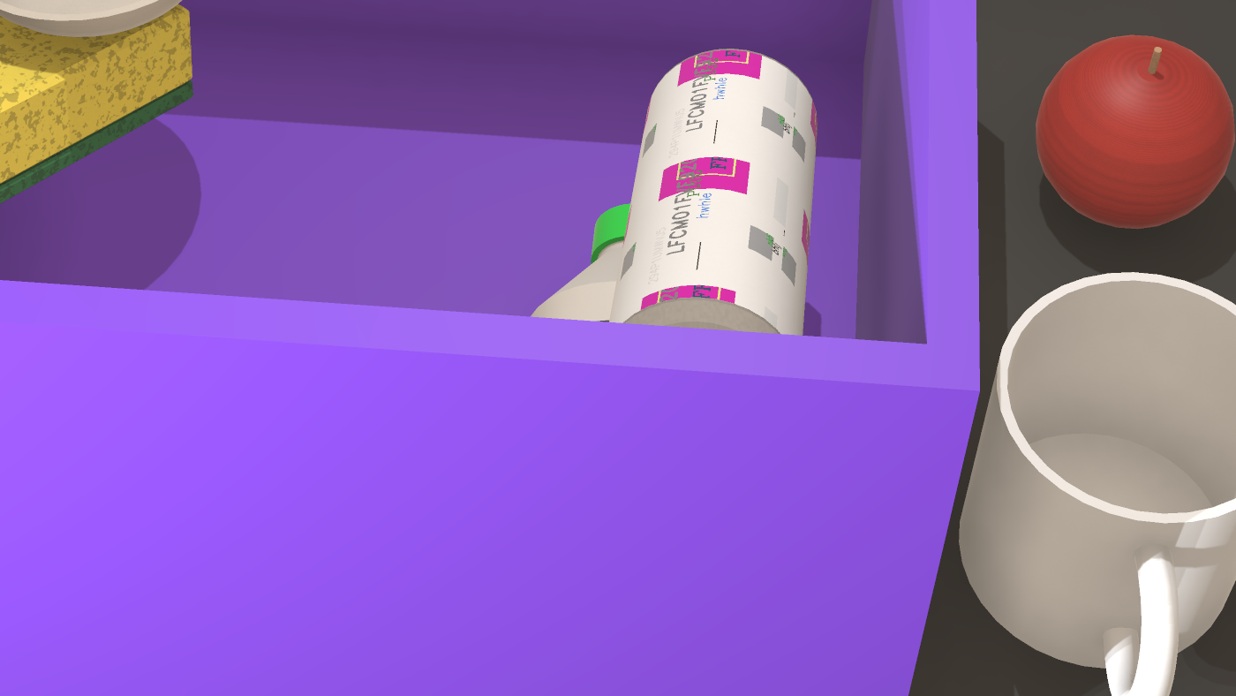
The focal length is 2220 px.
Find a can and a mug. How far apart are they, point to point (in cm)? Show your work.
Can: pixel (721, 199), depth ~ 61.5 cm
Mug: pixel (1122, 438), depth ~ 70.7 cm
Difference across the image ~ 14.9 cm
Depth difference = 70.7 - 61.5 = 9.2 cm
Distance = sqrt(difference across the image**2 + depth difference**2) = sqrt(14.9**2 + 9.2**2) = 17.5 cm
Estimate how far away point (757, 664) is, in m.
0.56
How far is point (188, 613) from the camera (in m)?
0.57
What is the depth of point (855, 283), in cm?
74.4
